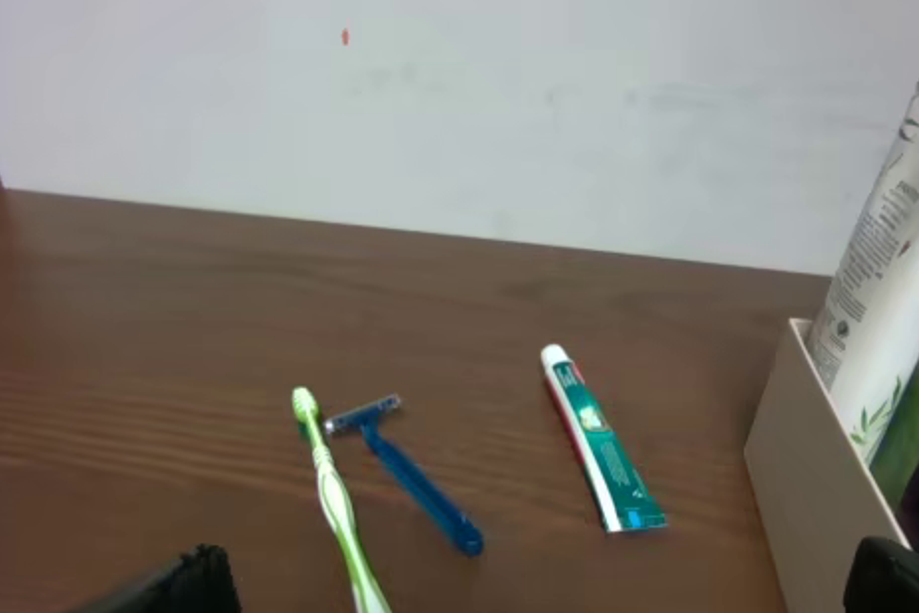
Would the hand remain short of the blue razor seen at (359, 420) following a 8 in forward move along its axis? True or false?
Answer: True
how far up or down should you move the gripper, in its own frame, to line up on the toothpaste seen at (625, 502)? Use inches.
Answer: Down 5.6 in
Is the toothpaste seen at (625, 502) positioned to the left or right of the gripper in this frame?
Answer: Right
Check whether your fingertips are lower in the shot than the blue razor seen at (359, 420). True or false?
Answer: True
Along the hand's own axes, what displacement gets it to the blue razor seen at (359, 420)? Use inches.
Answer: Left 3.8 in; down 5.1 in; forward 9.5 in
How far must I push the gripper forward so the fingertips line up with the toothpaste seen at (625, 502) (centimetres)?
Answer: 18.6 cm
